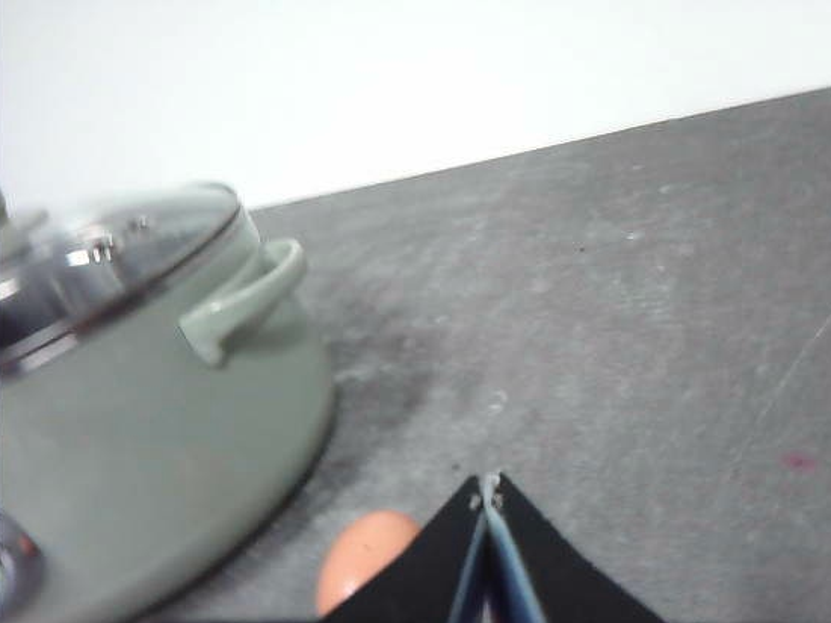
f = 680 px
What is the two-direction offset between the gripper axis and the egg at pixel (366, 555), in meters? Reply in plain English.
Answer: The sideways and vertical offset from the gripper's axis to the egg at pixel (366, 555) is 0.05 m to the left and 0.09 m down.
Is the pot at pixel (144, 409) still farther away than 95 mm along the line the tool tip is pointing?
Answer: Yes.
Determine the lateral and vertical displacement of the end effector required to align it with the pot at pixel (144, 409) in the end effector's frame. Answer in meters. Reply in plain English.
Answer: In the tool frame, pointing the fingers straight at the pot at pixel (144, 409) calls for a shift of 0.14 m to the left and 0.05 m down.
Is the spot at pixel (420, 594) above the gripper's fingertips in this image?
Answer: No.
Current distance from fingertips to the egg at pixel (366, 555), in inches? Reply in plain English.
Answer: The Euclidean distance from the gripper fingertips to the egg at pixel (366, 555) is 6 in.
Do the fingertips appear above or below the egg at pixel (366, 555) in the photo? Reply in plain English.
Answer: In the photo, the fingertips are above the egg at pixel (366, 555).
